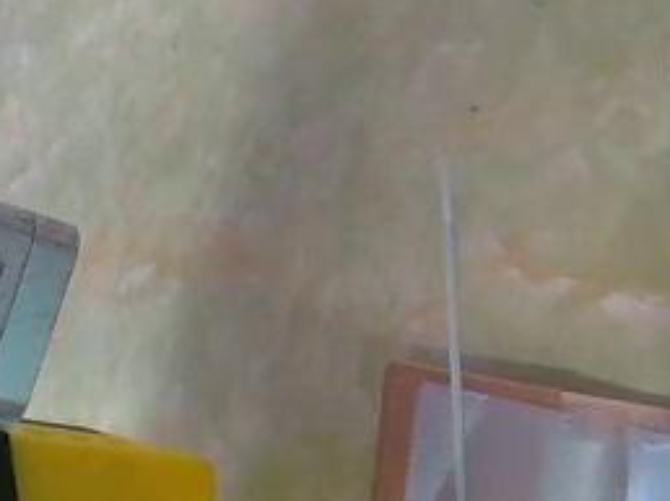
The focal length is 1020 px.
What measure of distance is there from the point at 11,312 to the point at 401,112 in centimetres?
11.8

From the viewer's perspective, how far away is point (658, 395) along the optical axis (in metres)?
0.192

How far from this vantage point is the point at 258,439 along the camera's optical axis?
0.307 meters

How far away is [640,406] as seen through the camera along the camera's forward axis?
0.191m

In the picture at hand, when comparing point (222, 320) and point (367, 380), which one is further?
point (222, 320)

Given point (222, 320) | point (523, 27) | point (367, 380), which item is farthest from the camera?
point (222, 320)

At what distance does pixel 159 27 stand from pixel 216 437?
0.174 m

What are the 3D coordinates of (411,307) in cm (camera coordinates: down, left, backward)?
(1.5, -2.0, -25.8)

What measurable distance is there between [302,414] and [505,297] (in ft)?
0.276

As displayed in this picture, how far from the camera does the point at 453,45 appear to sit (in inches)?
10.26

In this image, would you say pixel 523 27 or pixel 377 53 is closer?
pixel 523 27

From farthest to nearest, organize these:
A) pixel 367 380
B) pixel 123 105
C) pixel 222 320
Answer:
pixel 123 105
pixel 222 320
pixel 367 380

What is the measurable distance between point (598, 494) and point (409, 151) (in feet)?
0.368

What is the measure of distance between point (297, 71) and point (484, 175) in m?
0.099

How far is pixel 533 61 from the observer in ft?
0.771

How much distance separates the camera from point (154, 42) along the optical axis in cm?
41.5

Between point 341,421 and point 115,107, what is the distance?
215 mm

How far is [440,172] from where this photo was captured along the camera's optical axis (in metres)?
0.257

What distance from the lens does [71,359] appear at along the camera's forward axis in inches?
17.08

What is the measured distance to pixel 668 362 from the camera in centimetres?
19.1

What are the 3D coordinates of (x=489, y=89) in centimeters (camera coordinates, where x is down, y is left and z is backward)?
(-3.9, -3.8, -24.7)

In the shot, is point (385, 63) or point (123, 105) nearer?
point (385, 63)

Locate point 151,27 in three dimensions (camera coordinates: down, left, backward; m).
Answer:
(-0.090, 0.073, -0.420)
